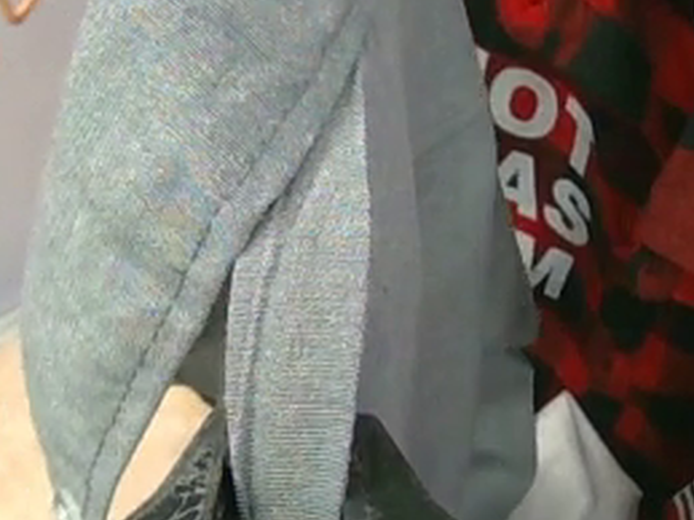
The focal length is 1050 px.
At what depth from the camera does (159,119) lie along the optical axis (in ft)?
0.394

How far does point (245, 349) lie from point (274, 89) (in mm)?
30

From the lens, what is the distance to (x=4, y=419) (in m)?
0.727

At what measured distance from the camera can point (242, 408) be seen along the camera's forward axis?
0.114 m

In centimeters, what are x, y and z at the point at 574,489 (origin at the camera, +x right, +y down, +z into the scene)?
(12.1, 12.2, 55.8)

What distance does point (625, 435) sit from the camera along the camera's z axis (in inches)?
22.41

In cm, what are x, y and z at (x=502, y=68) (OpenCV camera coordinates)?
(7.2, -8.8, 48.8)

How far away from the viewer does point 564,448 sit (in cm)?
56.4

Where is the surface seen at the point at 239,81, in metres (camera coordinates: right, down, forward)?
(-0.012, -0.020, 0.120)

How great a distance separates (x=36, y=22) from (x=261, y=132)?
0.608 m

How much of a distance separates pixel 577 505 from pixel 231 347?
47.6 cm

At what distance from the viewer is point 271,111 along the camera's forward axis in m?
0.121

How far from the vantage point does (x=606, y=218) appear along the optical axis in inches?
19.05

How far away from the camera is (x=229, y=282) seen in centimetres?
12.0

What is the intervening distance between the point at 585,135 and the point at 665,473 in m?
0.195

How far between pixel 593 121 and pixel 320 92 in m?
0.354

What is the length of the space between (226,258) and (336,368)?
0.018 meters

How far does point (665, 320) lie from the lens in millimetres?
479
